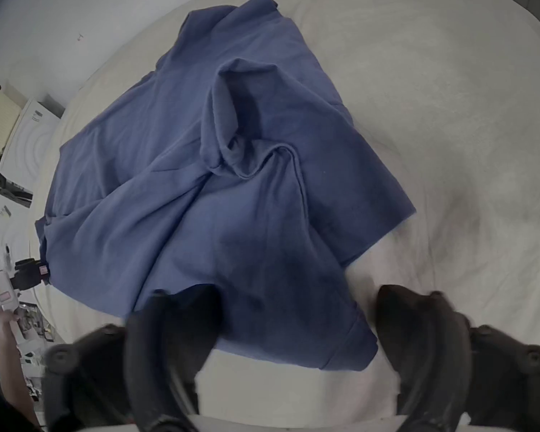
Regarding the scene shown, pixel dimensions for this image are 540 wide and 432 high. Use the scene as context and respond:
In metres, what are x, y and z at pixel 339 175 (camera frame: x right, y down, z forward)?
(0.033, -0.019, 0.092)

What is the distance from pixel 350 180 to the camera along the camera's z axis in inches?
3.57

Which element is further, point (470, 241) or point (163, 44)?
point (163, 44)

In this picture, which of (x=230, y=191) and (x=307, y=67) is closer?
(x=230, y=191)

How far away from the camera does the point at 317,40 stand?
0.141 m

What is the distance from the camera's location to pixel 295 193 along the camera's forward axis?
0.316ft

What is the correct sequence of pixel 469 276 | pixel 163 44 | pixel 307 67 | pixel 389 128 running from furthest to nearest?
pixel 163 44
pixel 307 67
pixel 389 128
pixel 469 276

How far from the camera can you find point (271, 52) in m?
0.122

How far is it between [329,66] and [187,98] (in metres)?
0.123

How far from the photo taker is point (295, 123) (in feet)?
0.335

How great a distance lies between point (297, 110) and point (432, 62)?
13.8 centimetres

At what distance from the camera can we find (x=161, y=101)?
161 millimetres

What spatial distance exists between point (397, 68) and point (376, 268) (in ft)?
0.498

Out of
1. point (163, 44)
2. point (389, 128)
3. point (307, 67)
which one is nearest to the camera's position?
point (389, 128)

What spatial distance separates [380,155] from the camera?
4.08 inches

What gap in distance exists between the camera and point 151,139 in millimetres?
158

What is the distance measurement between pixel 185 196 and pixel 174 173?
0.018m

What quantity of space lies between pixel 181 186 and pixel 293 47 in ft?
0.457

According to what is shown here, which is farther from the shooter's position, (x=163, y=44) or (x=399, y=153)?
(x=163, y=44)

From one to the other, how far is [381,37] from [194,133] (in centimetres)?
18.6

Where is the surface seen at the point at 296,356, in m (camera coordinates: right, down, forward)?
(0.009, 0.062, 0.076)

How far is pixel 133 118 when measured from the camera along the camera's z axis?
0.588 feet

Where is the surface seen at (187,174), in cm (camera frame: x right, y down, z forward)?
(-5.2, -2.5, 12.1)
